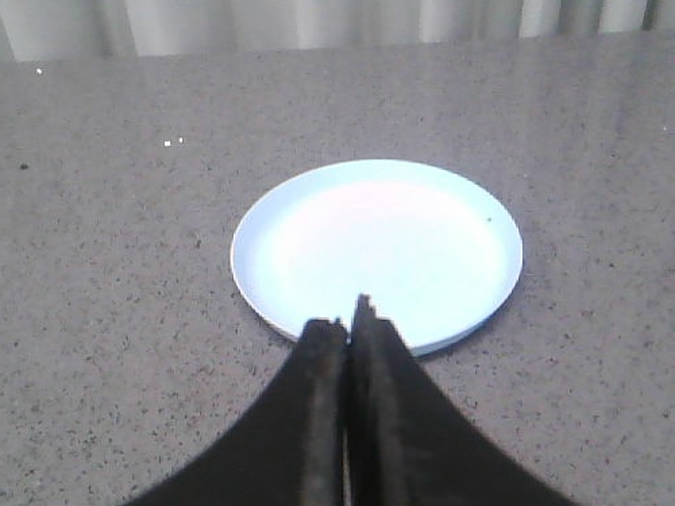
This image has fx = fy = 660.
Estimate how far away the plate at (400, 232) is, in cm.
42.2
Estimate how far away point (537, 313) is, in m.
0.398
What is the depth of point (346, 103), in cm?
61.4
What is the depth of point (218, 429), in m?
0.343
